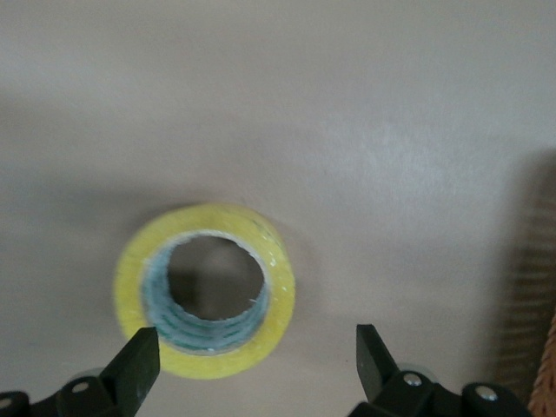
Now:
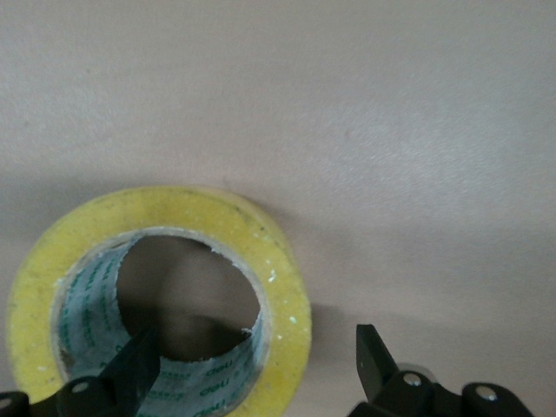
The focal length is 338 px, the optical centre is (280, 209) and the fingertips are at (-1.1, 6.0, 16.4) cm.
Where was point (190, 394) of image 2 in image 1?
[217, 337]
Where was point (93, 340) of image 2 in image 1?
[156, 300]
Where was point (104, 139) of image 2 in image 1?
[164, 167]
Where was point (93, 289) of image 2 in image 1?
[159, 266]
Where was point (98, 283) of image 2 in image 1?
[163, 263]
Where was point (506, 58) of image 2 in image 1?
[433, 125]
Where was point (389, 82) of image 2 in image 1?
[353, 138]
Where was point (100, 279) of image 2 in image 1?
[164, 260]
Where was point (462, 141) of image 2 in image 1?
[405, 178]
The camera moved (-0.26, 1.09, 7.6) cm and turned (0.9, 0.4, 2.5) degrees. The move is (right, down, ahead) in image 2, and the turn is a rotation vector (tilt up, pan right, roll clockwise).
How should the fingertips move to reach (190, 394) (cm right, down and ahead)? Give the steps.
Match in image 1: (217, 337)
Lens distortion: small
With the camera's turn undone = (217, 337) rotated by (-0.9, -0.4, -2.5) degrees = (220, 346)
Parallax in y = 346 - 394 = -48 px
Pixels from centre = 346 - 209 = 137 px
Depth = (focal length × move down - pixels from centre × move ahead) / parallax = (338 × 1.09 - 137 × 7.6) / (-48) = (368.42 - 1041.2) / (-48) = -672.78 / (-48) = 14.0 cm
Right of the camera ≈ -3.8 cm
Down from the camera ≈ 7.8 cm
From the fingertips = (right, down, depth) - fingertips = (-3.8, 7.8, 14.0) - (-1.1, 6.0, 16.4) = (-2.7, 1.8, -2.4) cm
If I closed now, would that point be between the fingertips? maybe
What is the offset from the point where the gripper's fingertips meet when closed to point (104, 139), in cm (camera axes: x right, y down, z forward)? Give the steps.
Match in image 1: (164, 167)
Lens distortion: small
With the camera's turn undone = (164, 167) rotated by (-0.9, -0.4, -2.5) degrees = (160, 177)
Parallax in x = 160 - 104 = 56 px
Pixels from centre = 160 - 280 = -120 px
Depth = (focal length × move right - pixels from centre × move ahead) / parallax = (338 × (-0.26) - (-120) × 7.6) / 56 = (-87.88 - (-912)) / 56 = 824.12 / 56 = 14.7 cm
Right of the camera = (x - centre x) × depth / focal length = (104 - 280) × 14.7 / 338 = -7.7 cm
Down from the camera = (y - centre y) × depth / focal length = (139 - 209) × 14.7 / 338 = -3.0 cm
From the fingertips = (right, down, depth) - fingertips = (-7.7, -3.0, 14.7) - (-1.1, 6.0, 16.4) = (-6.6, -9.0, -1.7) cm
If I closed now, would that point be between the fingertips? no
